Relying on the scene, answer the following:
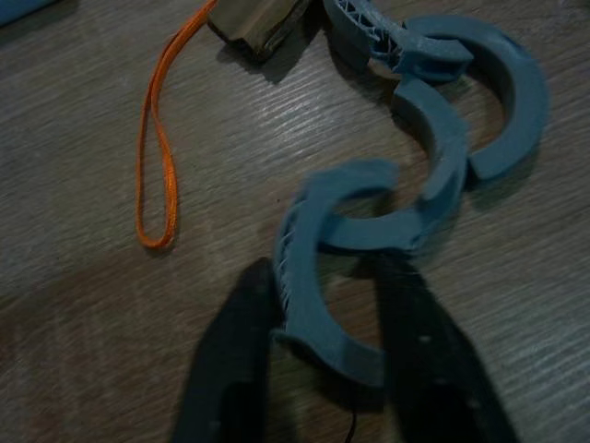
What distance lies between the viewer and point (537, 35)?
13.6 cm

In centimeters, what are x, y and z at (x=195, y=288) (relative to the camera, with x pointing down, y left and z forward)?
(2.2, 3.3, 12.2)

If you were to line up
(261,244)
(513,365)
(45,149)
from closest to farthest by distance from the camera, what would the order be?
1. (513,365)
2. (261,244)
3. (45,149)

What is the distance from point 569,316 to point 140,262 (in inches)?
5.20

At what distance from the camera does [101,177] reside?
0.142 m

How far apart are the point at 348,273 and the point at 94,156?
0.353ft

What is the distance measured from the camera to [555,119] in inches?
4.88

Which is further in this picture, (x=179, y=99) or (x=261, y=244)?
(x=179, y=99)

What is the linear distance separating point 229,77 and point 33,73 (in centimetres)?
9.2

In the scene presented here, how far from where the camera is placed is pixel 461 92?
13.2cm

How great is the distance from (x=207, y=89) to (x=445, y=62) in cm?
8.9

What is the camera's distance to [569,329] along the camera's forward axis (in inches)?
4.06

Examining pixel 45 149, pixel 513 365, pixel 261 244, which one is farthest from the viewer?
pixel 45 149

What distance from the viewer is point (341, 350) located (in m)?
0.092

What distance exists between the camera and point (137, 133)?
14.7cm

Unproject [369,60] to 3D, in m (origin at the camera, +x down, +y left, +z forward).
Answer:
(-0.060, -0.027, 0.140)

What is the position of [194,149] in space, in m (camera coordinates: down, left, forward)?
(-0.027, 0.039, 0.141)

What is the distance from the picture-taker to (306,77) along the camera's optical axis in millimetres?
145

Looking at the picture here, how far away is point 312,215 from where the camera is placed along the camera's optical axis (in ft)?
0.338

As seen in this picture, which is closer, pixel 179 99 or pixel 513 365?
pixel 513 365

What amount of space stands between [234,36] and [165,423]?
13.6 cm

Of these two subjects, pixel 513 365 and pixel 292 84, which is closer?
pixel 513 365
